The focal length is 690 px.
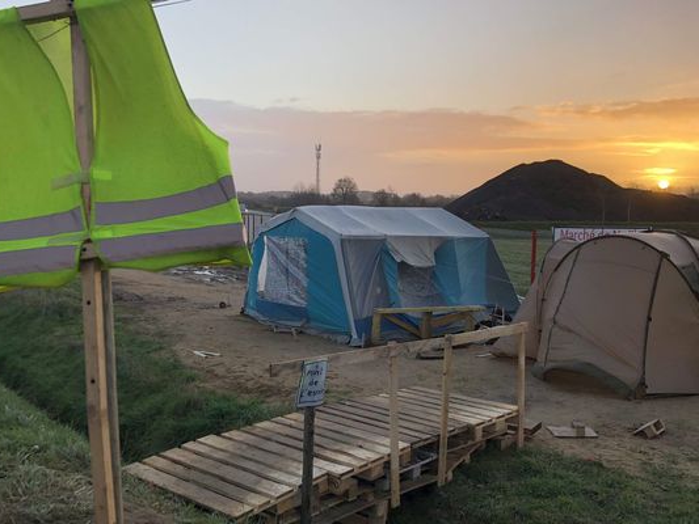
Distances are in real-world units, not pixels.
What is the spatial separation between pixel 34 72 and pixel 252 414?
5913 mm

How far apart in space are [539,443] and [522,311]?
434cm

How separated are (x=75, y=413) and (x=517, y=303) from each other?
905cm

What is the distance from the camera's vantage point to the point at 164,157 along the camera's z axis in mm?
2938

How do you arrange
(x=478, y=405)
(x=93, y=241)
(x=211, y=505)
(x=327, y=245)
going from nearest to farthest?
(x=93, y=241) → (x=211, y=505) → (x=478, y=405) → (x=327, y=245)

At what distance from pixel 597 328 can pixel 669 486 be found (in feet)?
12.3

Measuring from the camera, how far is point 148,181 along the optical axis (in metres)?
2.92

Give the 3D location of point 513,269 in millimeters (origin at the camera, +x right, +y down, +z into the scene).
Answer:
(6657, 294, 27763)

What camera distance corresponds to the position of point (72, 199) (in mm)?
2911

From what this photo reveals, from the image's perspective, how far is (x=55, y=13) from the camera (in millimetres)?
2897

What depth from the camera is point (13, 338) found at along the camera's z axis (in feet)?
45.4

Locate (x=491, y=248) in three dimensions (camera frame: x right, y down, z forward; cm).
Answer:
(301, -29, 1451)

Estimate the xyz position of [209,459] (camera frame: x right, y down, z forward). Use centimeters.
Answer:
(-114, 160, 557)

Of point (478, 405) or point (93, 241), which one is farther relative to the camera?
point (478, 405)

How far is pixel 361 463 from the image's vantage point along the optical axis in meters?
5.54

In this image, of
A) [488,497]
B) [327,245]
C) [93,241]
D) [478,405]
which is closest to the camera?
[93,241]

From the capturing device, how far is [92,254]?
2.86 metres

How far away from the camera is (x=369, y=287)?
42.2 feet

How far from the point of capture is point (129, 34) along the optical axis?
9.47ft

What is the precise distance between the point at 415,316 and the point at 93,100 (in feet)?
33.9

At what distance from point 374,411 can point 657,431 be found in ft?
11.2

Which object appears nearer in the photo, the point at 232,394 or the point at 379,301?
the point at 232,394

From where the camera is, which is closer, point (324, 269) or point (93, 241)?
point (93, 241)
